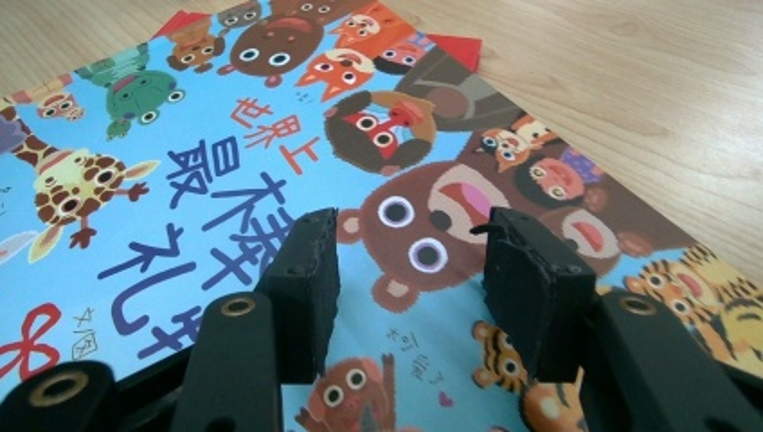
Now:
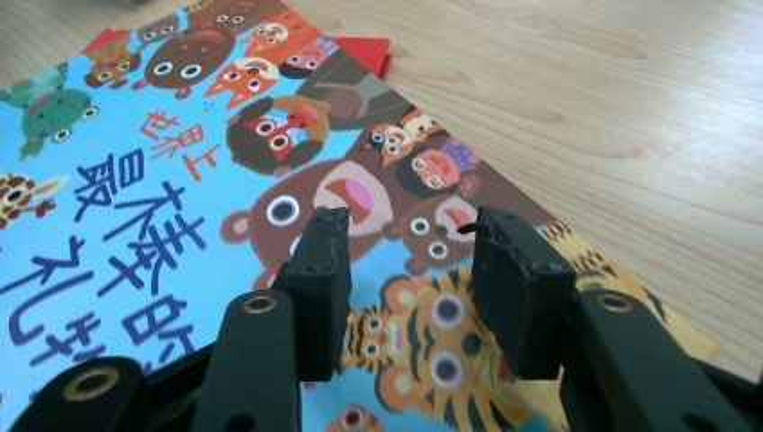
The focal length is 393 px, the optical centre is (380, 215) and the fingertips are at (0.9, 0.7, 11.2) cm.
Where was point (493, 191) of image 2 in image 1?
[623, 207]
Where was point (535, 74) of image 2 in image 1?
[634, 85]
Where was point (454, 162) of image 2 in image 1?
[576, 173]
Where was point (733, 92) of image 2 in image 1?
out of view
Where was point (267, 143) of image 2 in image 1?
[370, 139]
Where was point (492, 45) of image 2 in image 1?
[585, 52]
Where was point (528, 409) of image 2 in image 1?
out of view
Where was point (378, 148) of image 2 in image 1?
[492, 153]
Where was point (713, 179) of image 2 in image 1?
out of view
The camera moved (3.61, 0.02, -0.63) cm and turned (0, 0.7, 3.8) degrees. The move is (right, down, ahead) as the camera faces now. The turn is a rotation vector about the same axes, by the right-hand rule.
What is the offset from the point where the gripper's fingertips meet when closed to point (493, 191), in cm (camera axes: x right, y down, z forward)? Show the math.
Match in image 1: (623, 207)
Lens distortion: small
With the camera's turn undone = (623, 207) rotated by (0, -0.7, -3.8) degrees = (615, 191)
Parallax in x = 615 - 493 = 122 px
Pixels from centre = 615 - 380 = 235 px
Depth = (focal length × move right - pixels from centre × move ahead) / parallax = (393 × 3.61 - 235 × (-0.63)) / 122 = (1418.73 - (-148.05)) / 122 = 1566.78 / 122 = 12.8 cm
Right of the camera = (x - centre x) × depth / focal length = (493 - 380) × 12.8 / 393 = 3.7 cm
Down from the camera = (y - centre y) × depth / focal length = (191 - 215) × 12.8 / 393 = -0.8 cm
From the fingertips = (right, down, depth) - fingertips = (3.7, -0.8, 12.8) - (0.9, 0.7, 11.2) = (2.8, -1.5, 1.6) cm
Between the fingers? no
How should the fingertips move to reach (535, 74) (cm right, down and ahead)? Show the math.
Match in image 1: (634, 85)
Lens distortion: small
With the camera's turn undone = (634, 85) rotated by (0, -0.7, -3.8) degrees = (618, 70)
Parallax in x = 618 - 535 = 83 px
Pixels from centre = 618 - 380 = 238 px
Depth = (focal length × move right - pixels from centre × move ahead) / parallax = (393 × 3.61 - 238 × (-0.63)) / 83 = (1418.73 - (-149.94)) / 83 = 1568.67 / 83 = 18.9 cm
Right of the camera = (x - centre x) × depth / focal length = (535 - 380) × 18.9 / 393 = 7.5 cm
Down from the camera = (y - centre y) × depth / focal length = (74 - 215) × 18.9 / 393 = -6.8 cm
From the fingertips = (right, down, depth) - fingertips = (7.5, -6.8, 18.9) - (0.9, 0.7, 11.2) = (6.6, -7.5, 7.7) cm
Between the fingers? no
